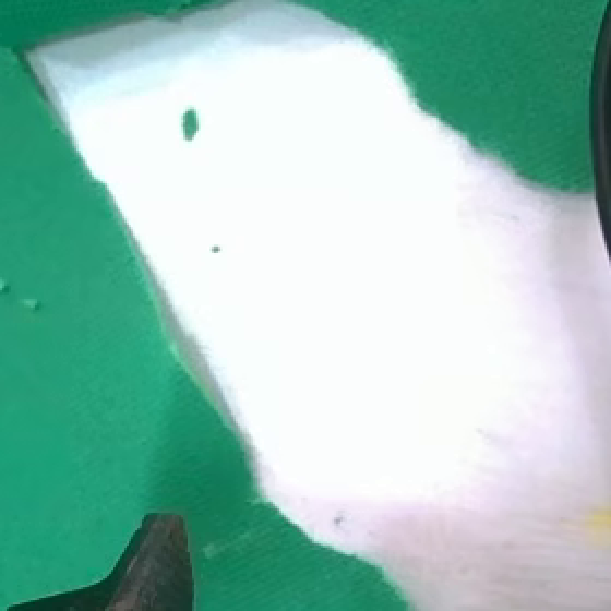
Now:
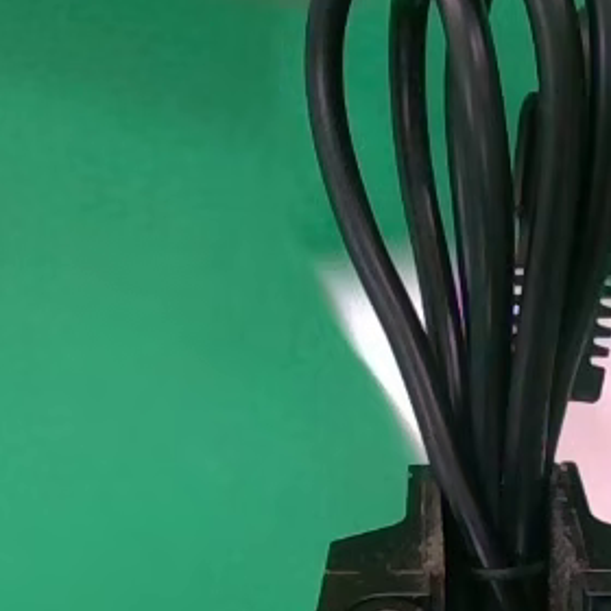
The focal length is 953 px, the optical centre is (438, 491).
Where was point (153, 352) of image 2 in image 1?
out of view
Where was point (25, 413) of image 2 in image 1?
out of view
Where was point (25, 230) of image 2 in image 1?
out of view
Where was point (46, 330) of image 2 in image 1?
out of view
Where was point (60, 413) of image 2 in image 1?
out of view
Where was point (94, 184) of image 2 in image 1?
out of view
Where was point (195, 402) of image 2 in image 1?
out of view
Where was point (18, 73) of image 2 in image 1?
out of view
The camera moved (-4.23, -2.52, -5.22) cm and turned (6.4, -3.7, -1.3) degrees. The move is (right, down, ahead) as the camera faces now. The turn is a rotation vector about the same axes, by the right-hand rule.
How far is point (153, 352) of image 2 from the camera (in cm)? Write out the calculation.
In image 1: out of view, so can't triangulate
Depth ≈ 27.5 cm
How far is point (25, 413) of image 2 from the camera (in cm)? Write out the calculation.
In image 1: out of view, so can't triangulate
Depth ≈ 28.8 cm
